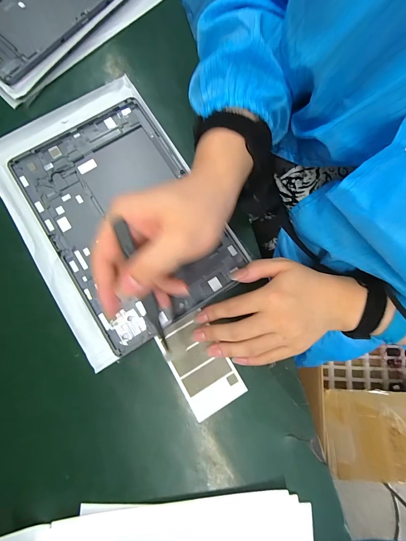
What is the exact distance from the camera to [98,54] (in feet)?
1.15

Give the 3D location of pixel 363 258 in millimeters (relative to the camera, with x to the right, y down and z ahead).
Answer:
(151, -12, 257)

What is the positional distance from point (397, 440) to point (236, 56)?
34.62 inches

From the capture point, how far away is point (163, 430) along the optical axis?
280 millimetres

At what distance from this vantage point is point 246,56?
225 mm

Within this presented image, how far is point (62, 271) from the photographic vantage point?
299 mm

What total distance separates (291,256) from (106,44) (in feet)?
1.21

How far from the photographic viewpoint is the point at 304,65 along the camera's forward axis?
185mm

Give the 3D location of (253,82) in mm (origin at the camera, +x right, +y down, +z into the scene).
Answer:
(43, -161, 234)

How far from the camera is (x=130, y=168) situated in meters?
0.32

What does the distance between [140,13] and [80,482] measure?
1.813 ft

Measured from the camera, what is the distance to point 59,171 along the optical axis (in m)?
0.32

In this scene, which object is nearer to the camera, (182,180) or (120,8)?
(182,180)

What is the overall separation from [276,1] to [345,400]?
0.81 metres

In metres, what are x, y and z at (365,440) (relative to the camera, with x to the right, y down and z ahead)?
(0.402, 0.421, 0.683)

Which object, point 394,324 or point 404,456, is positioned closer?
point 394,324

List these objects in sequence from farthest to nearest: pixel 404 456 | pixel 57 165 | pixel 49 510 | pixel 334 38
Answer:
pixel 404 456
pixel 57 165
pixel 49 510
pixel 334 38

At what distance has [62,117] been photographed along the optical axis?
33.1 cm

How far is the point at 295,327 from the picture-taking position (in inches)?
10.19

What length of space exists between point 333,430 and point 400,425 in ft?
0.59

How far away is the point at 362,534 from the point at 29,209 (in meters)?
1.29

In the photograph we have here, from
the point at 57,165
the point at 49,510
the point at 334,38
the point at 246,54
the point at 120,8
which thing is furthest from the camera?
the point at 120,8

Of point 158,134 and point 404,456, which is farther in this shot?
point 404,456
